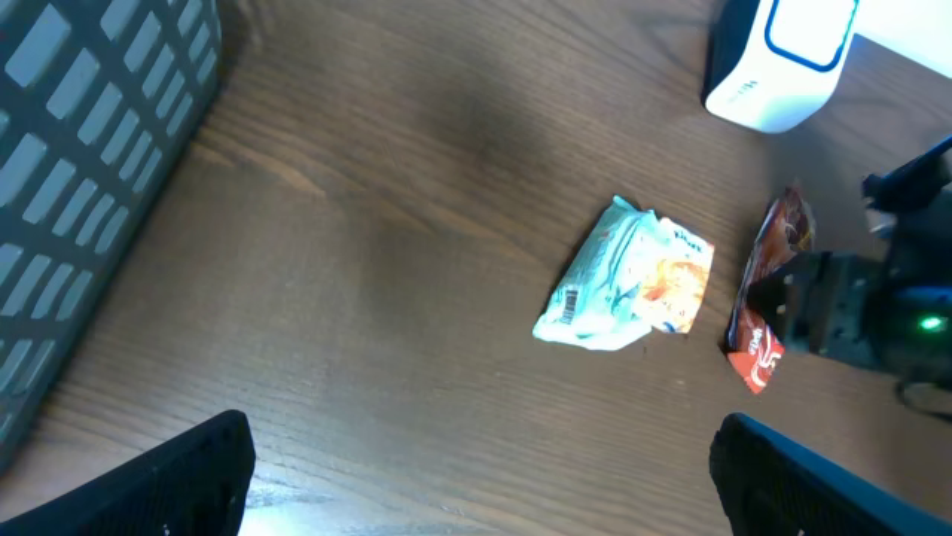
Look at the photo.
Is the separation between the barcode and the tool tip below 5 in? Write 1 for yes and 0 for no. 0
